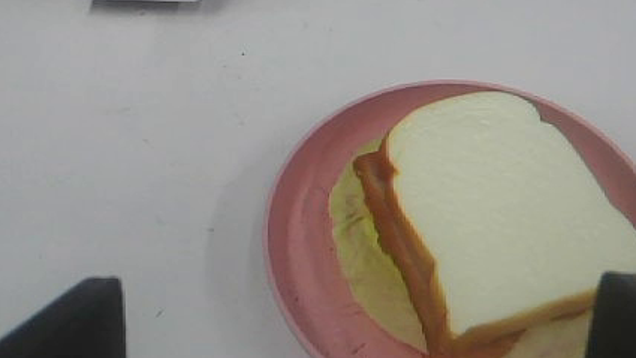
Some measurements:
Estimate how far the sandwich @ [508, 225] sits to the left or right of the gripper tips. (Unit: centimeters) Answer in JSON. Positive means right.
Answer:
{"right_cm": 8}
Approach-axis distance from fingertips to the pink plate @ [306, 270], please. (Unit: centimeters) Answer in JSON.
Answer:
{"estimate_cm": 24}
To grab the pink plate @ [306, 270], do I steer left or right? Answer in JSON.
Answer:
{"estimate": "left"}
